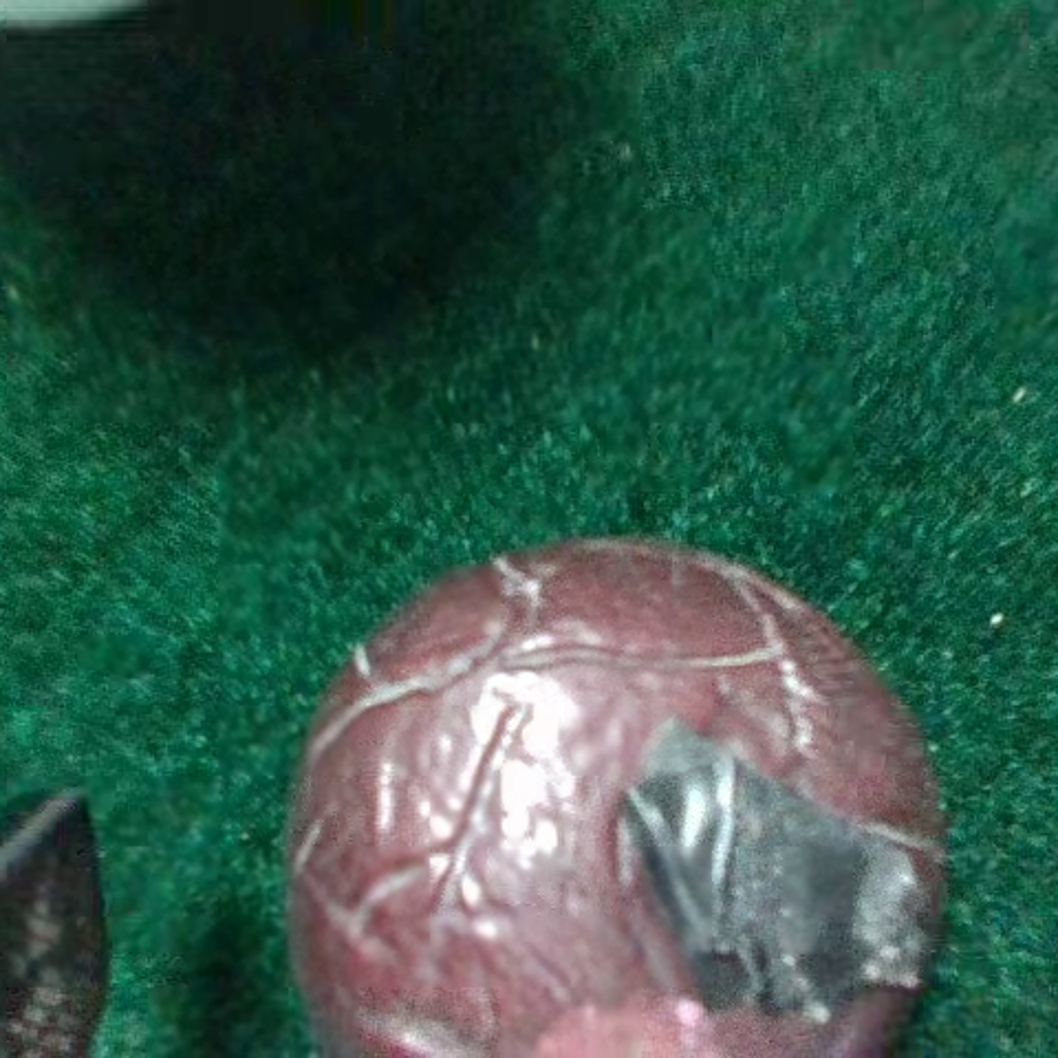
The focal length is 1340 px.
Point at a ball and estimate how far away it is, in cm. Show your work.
Pixel: (527, 772)
Edge pixels: (296, 799), (937, 799)
Size in pixels = 937 - 296 = 641 px
Real size ≈ 5.6 cm
Depth = focal length * real size / size in pixels = 1340 * 5.6 / 641 = 11.7 cm
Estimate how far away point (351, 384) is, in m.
0.158
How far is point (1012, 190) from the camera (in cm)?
16.7
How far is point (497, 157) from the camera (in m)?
0.162
